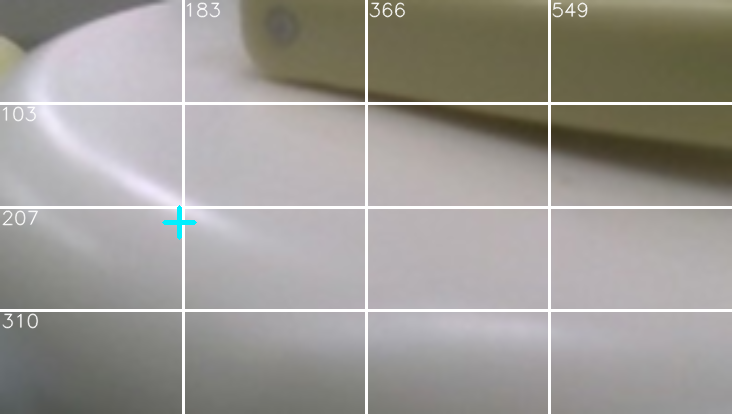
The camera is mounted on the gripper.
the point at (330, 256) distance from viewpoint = 5.1 cm
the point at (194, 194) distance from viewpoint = 5.6 cm
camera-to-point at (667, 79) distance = 6.0 cm
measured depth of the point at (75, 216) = 5.5 cm
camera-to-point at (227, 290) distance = 4.9 cm
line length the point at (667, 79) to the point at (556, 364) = 2.5 cm
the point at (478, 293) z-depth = 4.9 cm
